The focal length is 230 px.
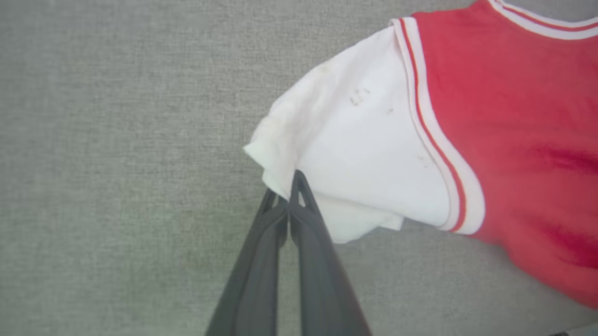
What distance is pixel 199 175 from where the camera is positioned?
127 mm

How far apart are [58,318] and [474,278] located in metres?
0.251

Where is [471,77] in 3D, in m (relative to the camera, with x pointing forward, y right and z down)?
(0.152, 0.120, -0.057)

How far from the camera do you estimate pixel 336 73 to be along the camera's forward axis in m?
0.124

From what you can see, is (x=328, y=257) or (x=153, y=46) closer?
(x=328, y=257)

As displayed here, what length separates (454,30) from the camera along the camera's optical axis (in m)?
0.153

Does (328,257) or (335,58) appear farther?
(335,58)

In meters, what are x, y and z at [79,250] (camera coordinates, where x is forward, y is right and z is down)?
(0.118, -0.118, 0.049)

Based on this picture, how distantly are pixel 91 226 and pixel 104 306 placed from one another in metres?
0.045

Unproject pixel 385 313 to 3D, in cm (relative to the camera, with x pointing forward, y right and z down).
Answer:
(13.6, 5.4, 9.4)

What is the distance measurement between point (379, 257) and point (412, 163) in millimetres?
61

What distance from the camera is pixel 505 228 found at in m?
0.141

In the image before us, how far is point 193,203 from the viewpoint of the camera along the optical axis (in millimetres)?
126

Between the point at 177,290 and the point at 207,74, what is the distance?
124mm

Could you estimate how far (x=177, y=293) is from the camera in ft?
0.402

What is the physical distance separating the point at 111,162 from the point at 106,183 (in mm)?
12

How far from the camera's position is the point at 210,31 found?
0.451 feet

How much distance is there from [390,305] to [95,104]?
21.0 centimetres

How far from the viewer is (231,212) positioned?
12.8 cm

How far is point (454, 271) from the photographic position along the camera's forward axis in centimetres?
14.3

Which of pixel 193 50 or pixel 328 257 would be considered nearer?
pixel 328 257
